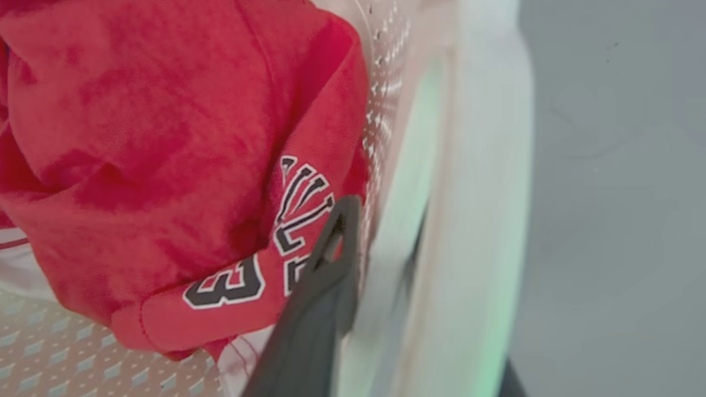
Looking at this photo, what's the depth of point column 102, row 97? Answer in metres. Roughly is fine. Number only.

0.16

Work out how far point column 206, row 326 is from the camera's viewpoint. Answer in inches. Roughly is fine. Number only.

6

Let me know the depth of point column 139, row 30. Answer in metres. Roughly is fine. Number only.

0.16

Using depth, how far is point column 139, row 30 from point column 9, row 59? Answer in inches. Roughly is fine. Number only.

2

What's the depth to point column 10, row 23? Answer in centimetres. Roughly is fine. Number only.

16

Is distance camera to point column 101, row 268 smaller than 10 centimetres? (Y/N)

N

